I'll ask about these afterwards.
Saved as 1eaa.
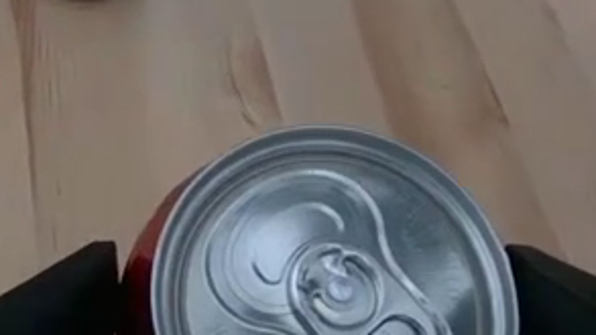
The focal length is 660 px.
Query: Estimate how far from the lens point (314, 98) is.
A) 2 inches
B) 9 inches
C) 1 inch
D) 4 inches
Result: B)
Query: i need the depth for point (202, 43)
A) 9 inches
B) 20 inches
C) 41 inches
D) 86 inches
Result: A)
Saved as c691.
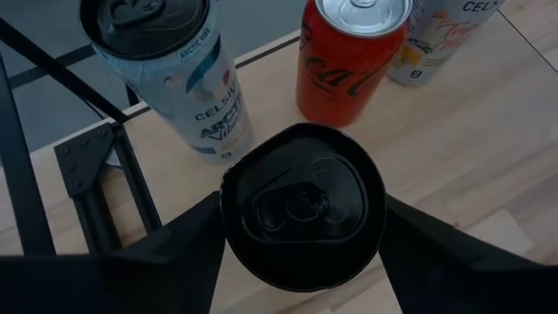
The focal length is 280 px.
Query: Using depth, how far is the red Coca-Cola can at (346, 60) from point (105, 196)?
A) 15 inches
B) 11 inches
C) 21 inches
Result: B)
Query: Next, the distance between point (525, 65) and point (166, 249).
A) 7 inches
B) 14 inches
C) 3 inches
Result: B)
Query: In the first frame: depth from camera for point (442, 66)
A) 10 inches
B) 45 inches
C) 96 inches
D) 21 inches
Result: A)
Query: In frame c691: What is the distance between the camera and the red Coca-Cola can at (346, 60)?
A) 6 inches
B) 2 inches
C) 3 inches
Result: A)
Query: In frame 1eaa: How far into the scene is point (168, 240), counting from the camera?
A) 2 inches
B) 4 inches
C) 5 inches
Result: B)
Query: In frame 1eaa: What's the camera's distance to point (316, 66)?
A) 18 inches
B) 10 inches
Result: B)
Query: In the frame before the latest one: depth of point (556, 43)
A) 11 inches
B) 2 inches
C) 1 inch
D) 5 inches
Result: A)
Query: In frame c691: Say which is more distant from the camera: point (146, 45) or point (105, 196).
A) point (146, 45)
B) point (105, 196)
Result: B)
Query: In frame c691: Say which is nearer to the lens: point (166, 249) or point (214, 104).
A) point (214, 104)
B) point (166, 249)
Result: B)
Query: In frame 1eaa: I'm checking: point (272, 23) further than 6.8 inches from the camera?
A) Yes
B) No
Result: A)
